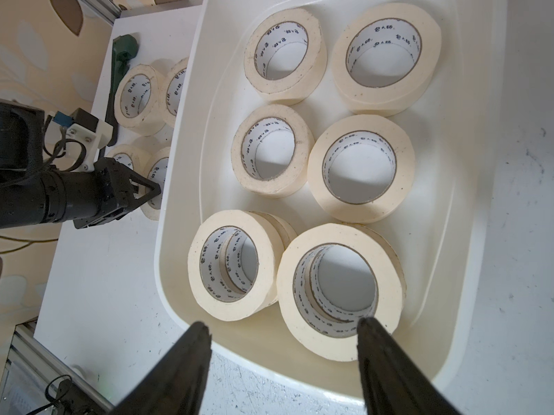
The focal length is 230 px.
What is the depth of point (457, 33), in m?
0.263
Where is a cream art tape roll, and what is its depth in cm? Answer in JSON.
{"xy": [386, 52], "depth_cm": 30.1}
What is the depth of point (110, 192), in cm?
31.3
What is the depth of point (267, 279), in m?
0.248
